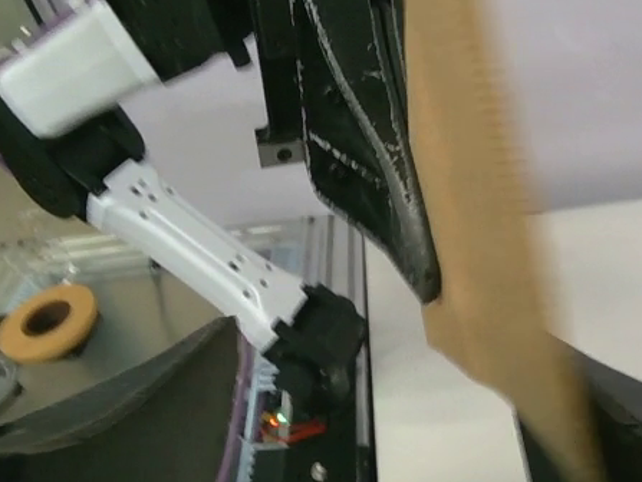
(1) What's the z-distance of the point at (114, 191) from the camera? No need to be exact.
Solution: approximately 19 in
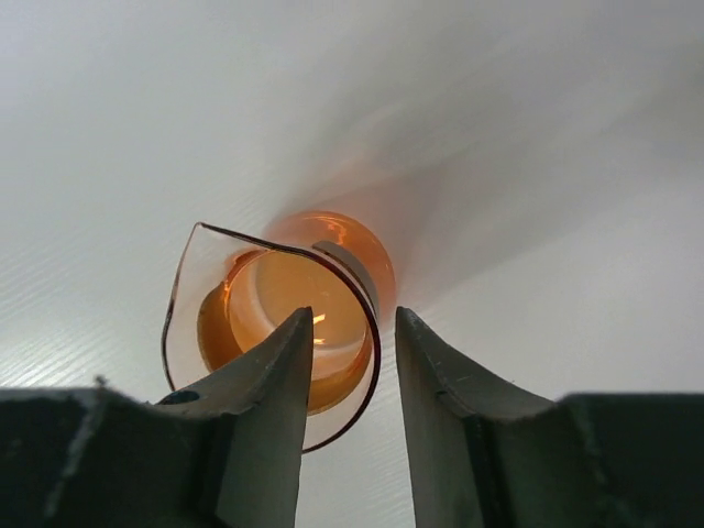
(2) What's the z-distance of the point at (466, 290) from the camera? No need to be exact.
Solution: approximately 10 in
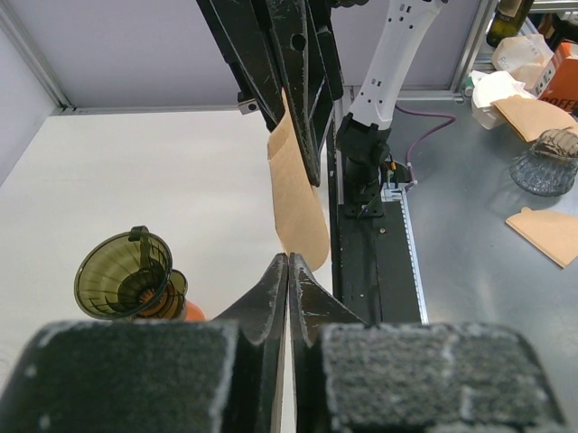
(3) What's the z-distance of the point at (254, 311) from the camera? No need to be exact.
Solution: approximately 3 in
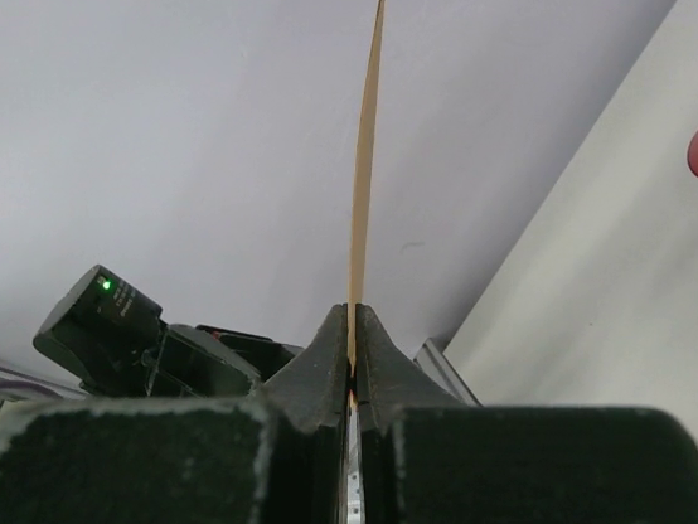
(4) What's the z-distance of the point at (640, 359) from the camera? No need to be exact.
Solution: approximately 18 in
